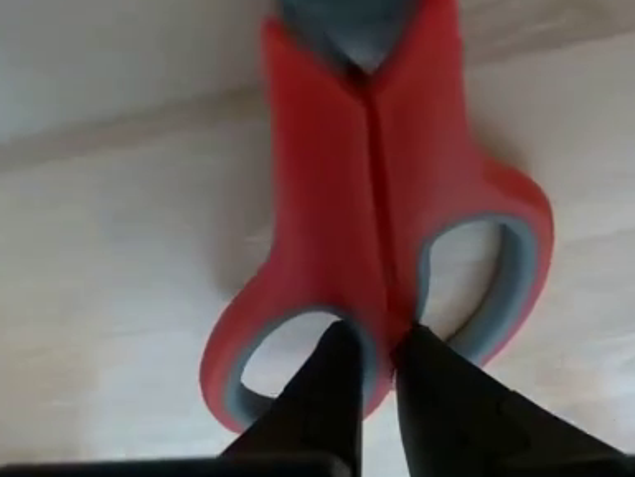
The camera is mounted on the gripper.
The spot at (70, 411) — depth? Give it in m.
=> Estimated at 0.149 m.
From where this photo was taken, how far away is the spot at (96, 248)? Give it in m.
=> Maybe 0.098 m.
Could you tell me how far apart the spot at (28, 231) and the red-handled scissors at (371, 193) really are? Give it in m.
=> 0.060 m or so.
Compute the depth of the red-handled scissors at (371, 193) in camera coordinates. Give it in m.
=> Approximately 0.087 m.
